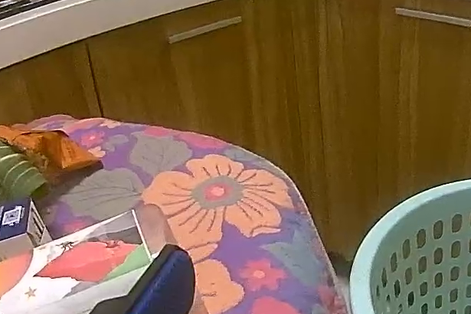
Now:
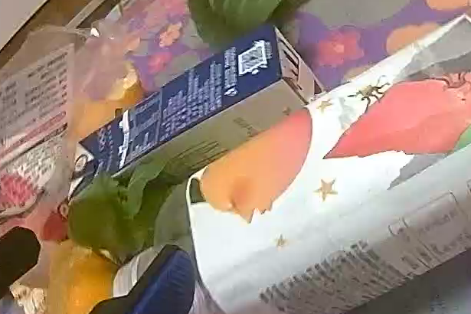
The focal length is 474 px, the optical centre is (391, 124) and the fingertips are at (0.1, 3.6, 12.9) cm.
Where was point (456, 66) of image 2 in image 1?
[115, 236]
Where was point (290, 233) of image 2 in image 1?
out of view
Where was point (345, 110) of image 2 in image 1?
[51, 252]
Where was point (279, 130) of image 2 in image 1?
[14, 259]
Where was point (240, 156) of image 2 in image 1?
out of view
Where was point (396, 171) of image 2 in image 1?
[69, 289]
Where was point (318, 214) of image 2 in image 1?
[23, 306]
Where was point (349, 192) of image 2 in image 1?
[42, 296]
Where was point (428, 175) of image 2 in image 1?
[85, 294]
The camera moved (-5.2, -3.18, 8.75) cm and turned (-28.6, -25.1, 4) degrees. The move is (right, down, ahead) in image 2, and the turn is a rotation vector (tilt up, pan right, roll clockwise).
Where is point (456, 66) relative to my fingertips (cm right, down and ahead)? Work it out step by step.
Same point in image 1: (115, 236)
Lens distortion: too large to triangulate
Depth by eye ≈ 13.5 cm
Right of the camera = (x − centre x) × depth / focal length = (456 − 391) × 13.5 / 474 = 1.9 cm
Down from the camera = (y − centre y) × depth / focal length = (66 − 124) × 13.5 / 474 = -1.7 cm
From the fingertips = (right, down, depth) − fingertips = (1.9, -1.7, 13.5) − (0.1, 3.6, 12.9) = (1.8, -5.3, 0.6) cm
Between the fingers? no
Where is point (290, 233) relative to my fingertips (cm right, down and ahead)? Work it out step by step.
Same point in image 1: out of view, so can't triangulate
Depth by eye ≈ 12.8 cm
Right of the camera = (x − centre x) × depth / focal length = (290 − 391) × 12.8 / 474 = -2.7 cm
Down from the camera = (y − centre y) × depth / focal length = (233 − 124) × 12.8 / 474 = 2.9 cm
From the fingertips = (right, down, depth) − fingertips = (-2.7, 2.9, 12.8) − (0.1, 3.6, 12.9) = (-2.8, -0.7, -0.1) cm
Between the fingers? maybe
